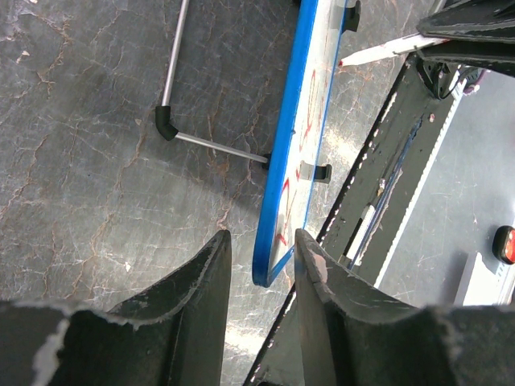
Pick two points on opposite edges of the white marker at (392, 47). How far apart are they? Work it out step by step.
True size ≈ 5.7 cm
Endpoints: (339, 63), (430, 37)
Size in the image = √((430 - 339)² + (63 - 37)²) = 95 px
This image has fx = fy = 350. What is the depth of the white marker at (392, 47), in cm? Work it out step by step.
Distance = focal length · true size / size in the image = 350 · 5.7 / 95 = 21.0 cm
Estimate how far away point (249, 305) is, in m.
0.324
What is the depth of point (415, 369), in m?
0.037
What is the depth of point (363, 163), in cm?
39.9
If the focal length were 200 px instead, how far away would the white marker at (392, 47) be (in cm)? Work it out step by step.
Distance = focal length · true size / size in the image = 200 · 5.7 / 95 = 12.0 cm
